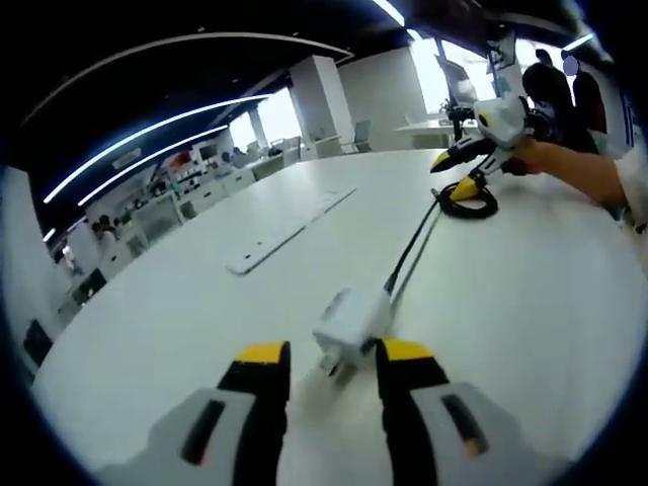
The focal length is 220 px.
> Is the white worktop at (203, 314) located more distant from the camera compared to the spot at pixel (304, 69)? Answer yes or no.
no
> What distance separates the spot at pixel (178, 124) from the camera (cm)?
approximately 376.4 cm
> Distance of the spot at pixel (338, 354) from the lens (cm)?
approximately 11.0 cm
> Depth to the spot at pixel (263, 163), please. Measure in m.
approximately 2.464 m
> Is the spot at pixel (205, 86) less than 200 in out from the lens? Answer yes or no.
yes
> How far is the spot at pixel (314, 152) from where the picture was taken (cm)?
approximately 310.8 cm
